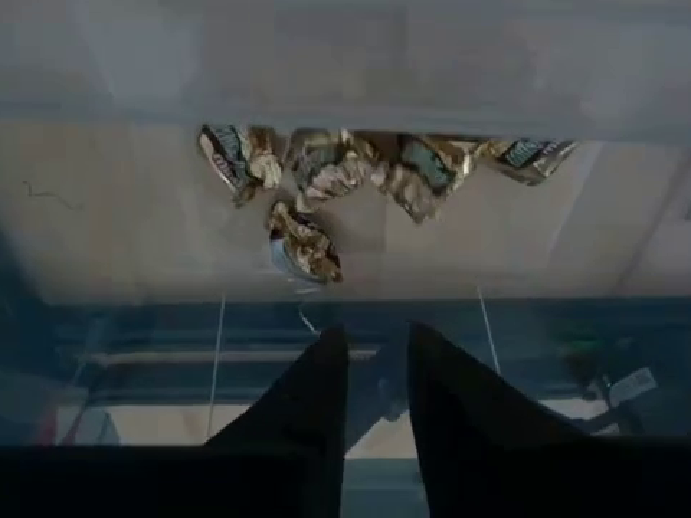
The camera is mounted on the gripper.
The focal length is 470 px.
Question: i need the depth for pixel (105,245)
I need it in centimetres. Number only.
Answer: 23.7

Question: From where this photo was taken, how far away is pixel (576,140), in centimetres? Number only.
Answer: 19.1

Question: quick check: pixel (454,23) or pixel (84,324) closer to cam?
Answer: pixel (454,23)

Question: camera to pixel (146,110) distance pls
I need it in centimetres. Number only.
Answer: 19.2

Question: I want to know how far pixel (170,348) is from the camera. I need it in centimetres. Number only.
Answer: 26.9

Question: Pixel (146,110) from pixel (454,23), distance, in centimetres? Number only.
Answer: 12.7

Question: 30 centimeters — is pixel (508,137) closer than that to the camera? (Y/N)
Answer: Y

Question: Next, the distance between pixel (105,245) and pixel (170,348). I need it in centimetres. Number only.
Answer: 7.1

